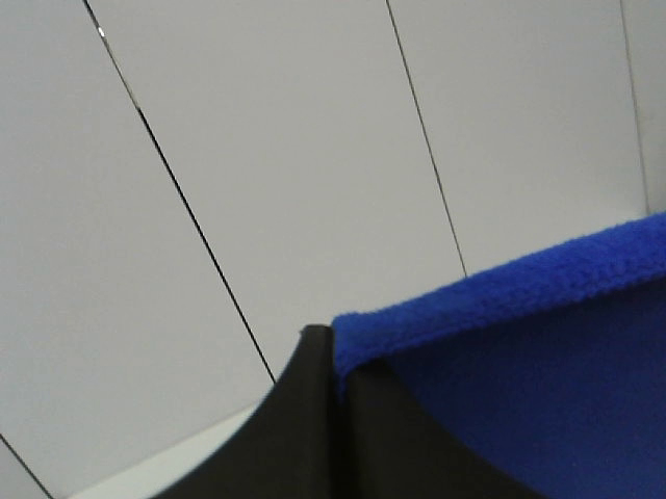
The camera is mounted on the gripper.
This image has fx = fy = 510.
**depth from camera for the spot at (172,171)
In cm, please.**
73.5 centimetres

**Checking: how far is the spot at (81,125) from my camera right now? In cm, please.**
68.3 centimetres

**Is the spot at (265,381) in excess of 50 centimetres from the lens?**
yes

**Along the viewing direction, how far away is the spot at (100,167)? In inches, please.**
27.7 inches

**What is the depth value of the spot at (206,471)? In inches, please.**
2.5 inches

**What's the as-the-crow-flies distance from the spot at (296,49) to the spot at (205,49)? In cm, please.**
12.8 centimetres

